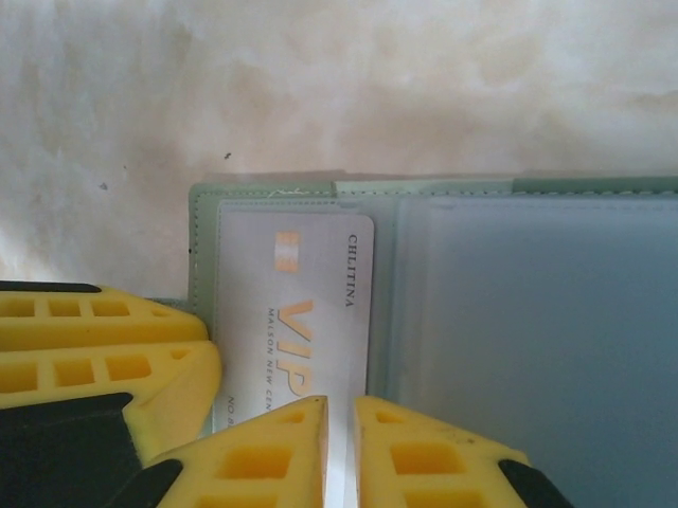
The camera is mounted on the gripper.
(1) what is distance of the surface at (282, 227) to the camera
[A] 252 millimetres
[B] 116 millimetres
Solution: [B] 116 millimetres
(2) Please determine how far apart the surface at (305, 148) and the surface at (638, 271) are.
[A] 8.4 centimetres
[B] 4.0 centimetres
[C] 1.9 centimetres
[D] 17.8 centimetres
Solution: [A] 8.4 centimetres
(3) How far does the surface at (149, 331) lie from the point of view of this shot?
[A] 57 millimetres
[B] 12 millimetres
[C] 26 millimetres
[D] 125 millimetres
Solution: [D] 125 millimetres
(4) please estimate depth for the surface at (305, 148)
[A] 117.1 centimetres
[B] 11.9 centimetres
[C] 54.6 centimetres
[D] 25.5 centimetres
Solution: [B] 11.9 centimetres
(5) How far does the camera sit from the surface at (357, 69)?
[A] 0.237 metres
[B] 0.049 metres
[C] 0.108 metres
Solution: [C] 0.108 metres
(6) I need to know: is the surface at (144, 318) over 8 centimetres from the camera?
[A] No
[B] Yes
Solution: [B] Yes
